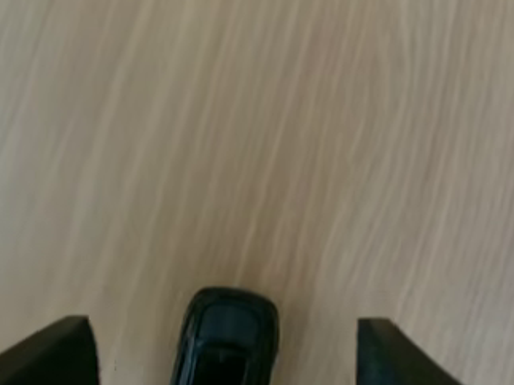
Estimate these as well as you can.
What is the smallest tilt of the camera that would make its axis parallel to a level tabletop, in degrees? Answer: 86
